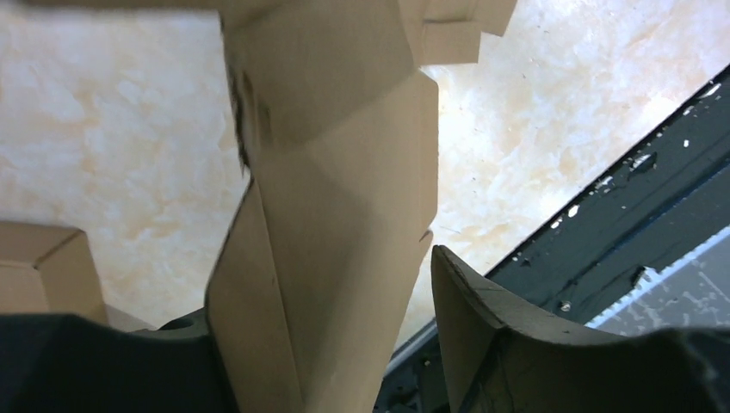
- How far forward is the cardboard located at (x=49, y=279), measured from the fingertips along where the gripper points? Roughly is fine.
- 0.06 m.
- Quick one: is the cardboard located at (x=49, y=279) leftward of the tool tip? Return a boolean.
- True
